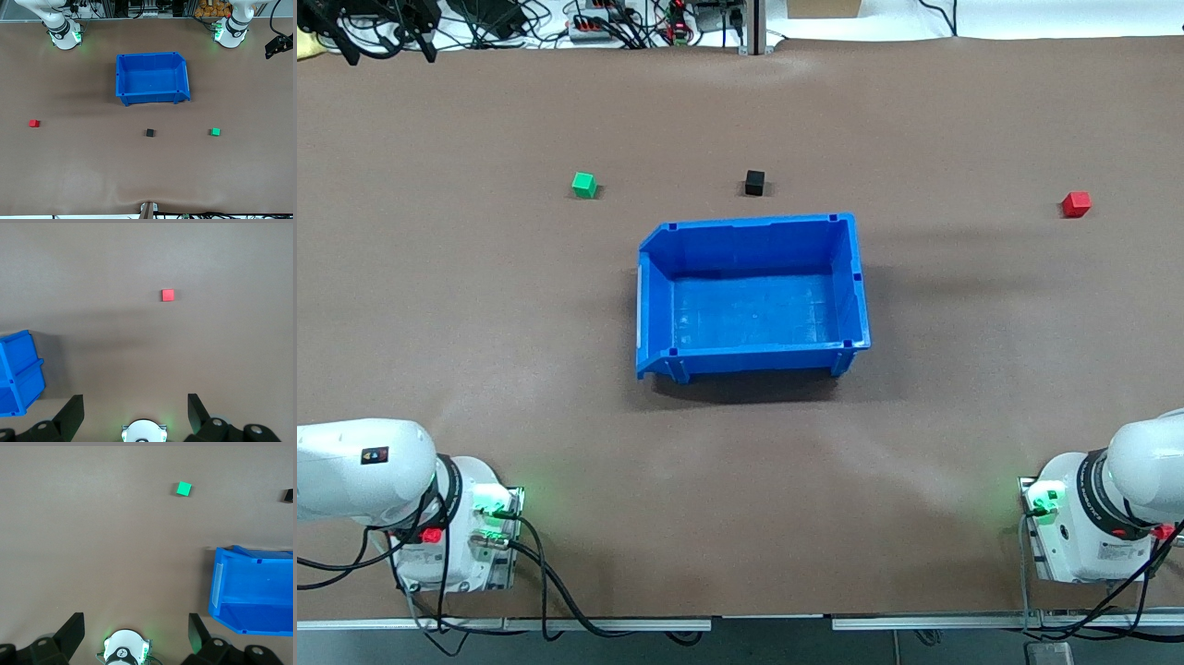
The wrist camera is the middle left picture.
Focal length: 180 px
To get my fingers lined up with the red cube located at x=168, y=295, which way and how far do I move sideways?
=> To line the gripper up with the red cube located at x=168, y=295, it needs to move 81 mm right.
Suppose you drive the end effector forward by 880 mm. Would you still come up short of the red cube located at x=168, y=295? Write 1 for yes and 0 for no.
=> 0
